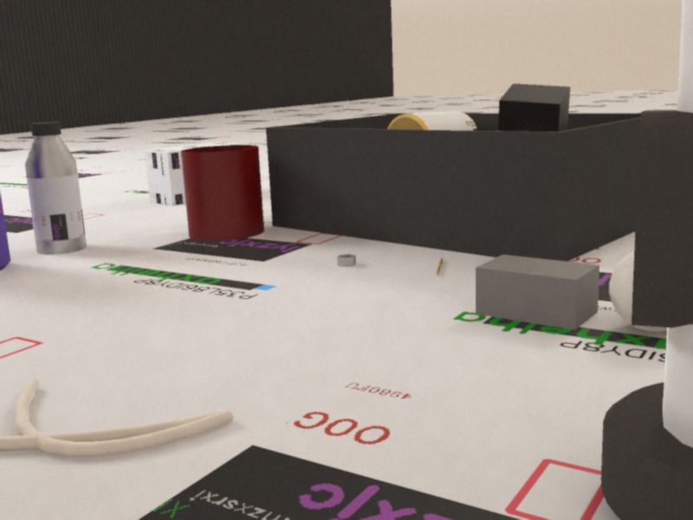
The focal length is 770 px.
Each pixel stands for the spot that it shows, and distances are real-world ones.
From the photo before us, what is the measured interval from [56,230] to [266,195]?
0.415 meters

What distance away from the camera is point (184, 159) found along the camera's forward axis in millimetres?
876

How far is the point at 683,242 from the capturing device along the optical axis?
10.18 inches

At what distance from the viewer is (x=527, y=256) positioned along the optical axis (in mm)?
720

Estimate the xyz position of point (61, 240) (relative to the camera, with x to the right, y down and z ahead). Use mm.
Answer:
(-311, -21, 844)

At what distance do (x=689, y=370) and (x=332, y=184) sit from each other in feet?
2.009

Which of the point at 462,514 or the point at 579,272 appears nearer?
the point at 462,514

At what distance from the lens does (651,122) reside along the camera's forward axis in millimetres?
278

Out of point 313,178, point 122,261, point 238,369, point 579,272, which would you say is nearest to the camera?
point 238,369

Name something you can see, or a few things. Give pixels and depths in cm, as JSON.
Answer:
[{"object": "bottle", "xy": [54, 192], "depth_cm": 83.1}, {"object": "block", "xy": [537, 290], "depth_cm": 54.2}, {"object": "nut", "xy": [346, 260], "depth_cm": 73.2}]

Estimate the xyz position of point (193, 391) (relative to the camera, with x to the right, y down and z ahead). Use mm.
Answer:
(-90, 77, 456)

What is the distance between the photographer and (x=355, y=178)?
2.771 feet

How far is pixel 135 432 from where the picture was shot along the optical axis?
394 millimetres

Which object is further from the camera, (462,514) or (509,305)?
(509,305)

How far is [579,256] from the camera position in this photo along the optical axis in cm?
73.2

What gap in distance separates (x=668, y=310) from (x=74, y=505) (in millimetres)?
258

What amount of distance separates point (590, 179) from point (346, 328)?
31.6 cm

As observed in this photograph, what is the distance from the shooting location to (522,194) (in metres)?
0.711
